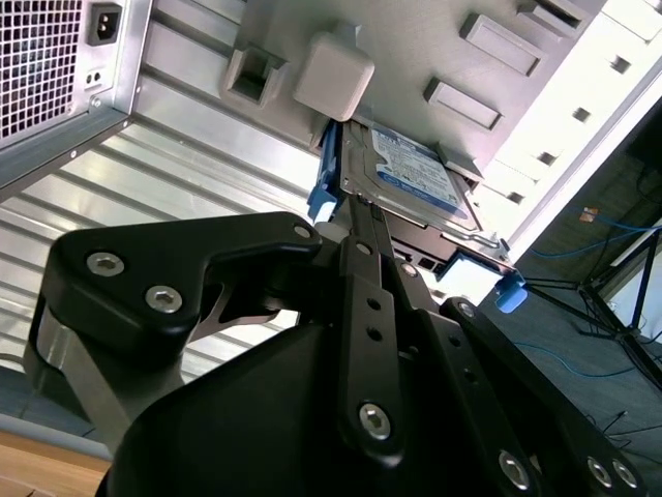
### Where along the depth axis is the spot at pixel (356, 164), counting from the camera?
22 cm.

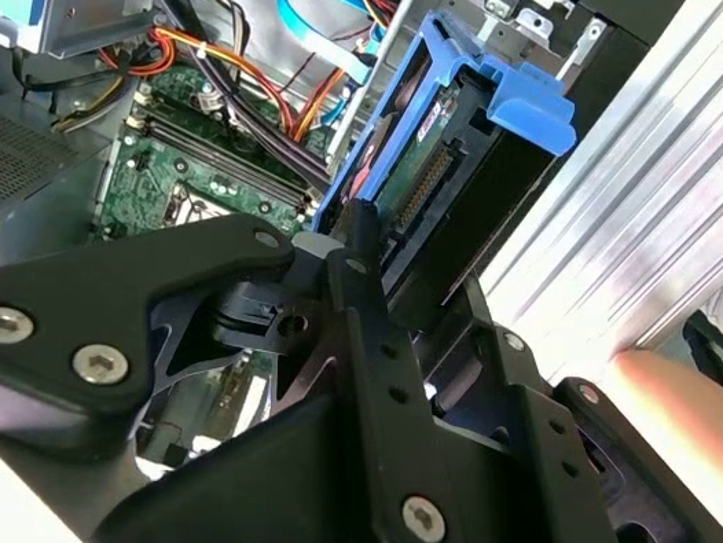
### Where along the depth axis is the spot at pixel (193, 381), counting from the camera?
49 cm.

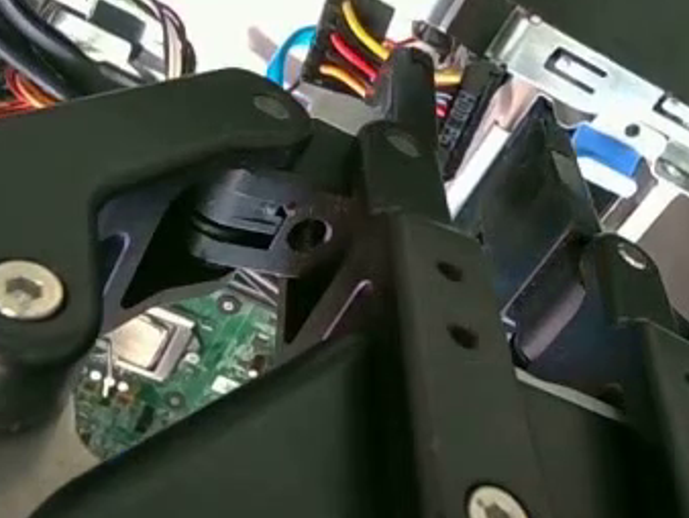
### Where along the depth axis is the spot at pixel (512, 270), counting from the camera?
13 cm.

